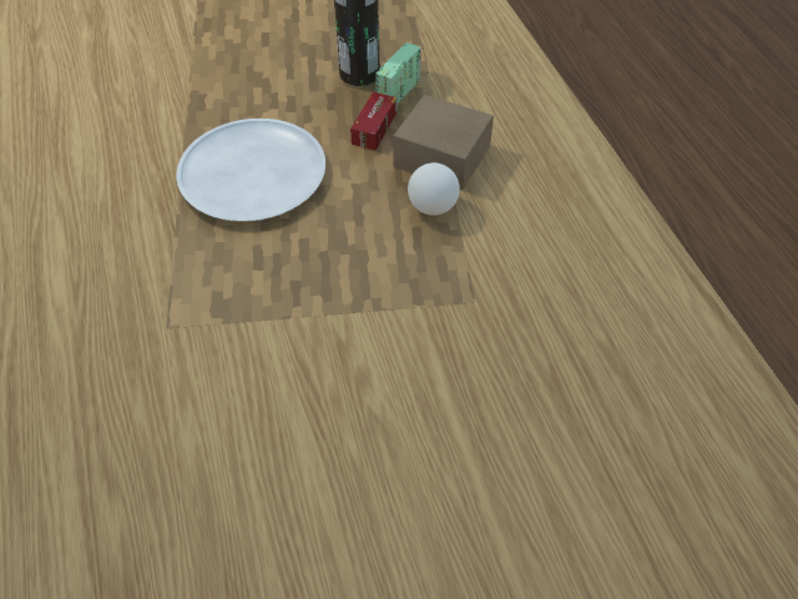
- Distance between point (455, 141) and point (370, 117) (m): 0.121 metres
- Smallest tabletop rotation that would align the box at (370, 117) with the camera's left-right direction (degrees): 70°
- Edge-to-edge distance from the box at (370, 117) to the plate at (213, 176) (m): 0.039 metres
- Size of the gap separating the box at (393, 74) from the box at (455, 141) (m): 0.048 metres
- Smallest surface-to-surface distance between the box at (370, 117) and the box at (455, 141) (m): 0.032 metres
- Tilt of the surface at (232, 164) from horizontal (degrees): 0°
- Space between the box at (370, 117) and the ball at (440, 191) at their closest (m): 0.087 metres
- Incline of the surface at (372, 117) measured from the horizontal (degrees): 0°
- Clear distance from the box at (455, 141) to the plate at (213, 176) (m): 0.079 metres
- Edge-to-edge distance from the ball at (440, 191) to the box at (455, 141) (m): 0.011 metres
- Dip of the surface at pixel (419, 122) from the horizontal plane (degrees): 0°
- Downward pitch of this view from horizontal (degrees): 52°
